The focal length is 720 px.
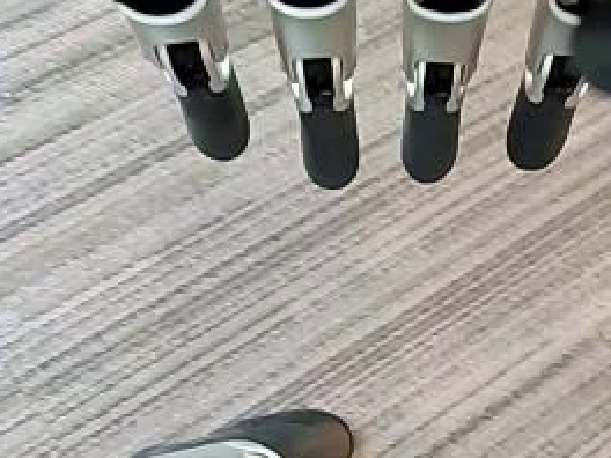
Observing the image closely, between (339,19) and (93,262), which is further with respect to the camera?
(93,262)

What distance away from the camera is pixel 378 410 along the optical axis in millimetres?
557

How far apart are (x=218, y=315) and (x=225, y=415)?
7.6 cm

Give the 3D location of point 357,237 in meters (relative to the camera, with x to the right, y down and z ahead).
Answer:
(0.042, 0.007, 0.585)

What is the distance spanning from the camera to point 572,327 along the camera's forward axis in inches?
23.02

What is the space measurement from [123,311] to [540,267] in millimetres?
333

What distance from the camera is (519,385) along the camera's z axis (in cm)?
56.9

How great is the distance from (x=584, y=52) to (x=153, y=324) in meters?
0.517

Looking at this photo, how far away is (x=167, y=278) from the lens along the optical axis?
569 mm

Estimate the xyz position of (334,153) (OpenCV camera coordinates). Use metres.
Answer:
(0.008, -0.018, 0.184)

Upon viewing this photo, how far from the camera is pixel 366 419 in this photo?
1.821ft

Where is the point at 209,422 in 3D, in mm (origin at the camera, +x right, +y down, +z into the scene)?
(-72, 146, 549)

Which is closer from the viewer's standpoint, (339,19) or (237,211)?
(339,19)

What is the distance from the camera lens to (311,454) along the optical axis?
521 millimetres

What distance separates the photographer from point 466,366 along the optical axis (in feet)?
1.867

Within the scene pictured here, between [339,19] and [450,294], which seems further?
[450,294]

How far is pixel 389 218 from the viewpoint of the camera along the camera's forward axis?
591 millimetres

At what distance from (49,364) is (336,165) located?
42.6cm

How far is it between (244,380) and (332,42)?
42.8cm

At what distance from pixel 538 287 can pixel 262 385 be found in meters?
0.241

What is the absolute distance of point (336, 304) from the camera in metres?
0.573
